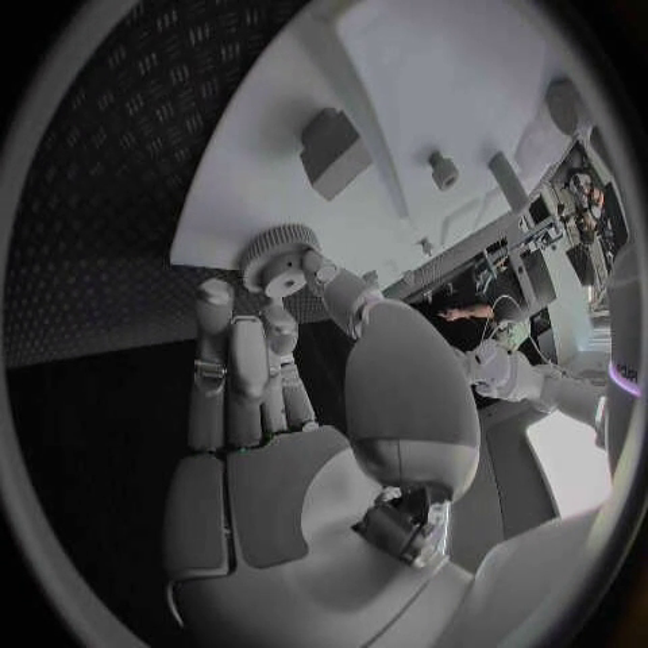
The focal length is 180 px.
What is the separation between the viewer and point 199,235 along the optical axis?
8.2 centimetres

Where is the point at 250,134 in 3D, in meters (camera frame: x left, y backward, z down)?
(0.025, -0.050, -0.055)

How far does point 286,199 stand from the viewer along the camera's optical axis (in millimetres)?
87

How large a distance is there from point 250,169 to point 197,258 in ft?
0.196

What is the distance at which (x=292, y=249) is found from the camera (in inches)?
4.44

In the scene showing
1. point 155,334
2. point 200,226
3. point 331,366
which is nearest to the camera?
point 200,226

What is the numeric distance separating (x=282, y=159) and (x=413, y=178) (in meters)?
0.074

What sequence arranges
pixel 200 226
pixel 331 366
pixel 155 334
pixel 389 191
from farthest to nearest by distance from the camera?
pixel 331 366, pixel 155 334, pixel 389 191, pixel 200 226

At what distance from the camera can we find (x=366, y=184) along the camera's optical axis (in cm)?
9.5

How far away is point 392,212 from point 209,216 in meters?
0.131

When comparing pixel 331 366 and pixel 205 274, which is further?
pixel 331 366

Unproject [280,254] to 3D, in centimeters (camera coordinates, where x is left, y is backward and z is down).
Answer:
(2.5, -11.2, -3.5)

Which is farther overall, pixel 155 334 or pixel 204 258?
pixel 155 334

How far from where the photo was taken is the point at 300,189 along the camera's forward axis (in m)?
0.085

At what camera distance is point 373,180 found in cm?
9.3

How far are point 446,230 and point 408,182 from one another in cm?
15.8

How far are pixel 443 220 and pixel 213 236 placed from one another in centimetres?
23.6

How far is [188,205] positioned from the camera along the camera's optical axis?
64 millimetres

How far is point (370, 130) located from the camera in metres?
0.061

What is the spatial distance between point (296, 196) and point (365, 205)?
5.3 cm

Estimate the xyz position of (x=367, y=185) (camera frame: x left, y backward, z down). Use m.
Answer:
(-0.029, -0.096, -0.067)

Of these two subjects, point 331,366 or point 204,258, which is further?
point 331,366

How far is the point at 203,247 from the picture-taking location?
0.297 ft
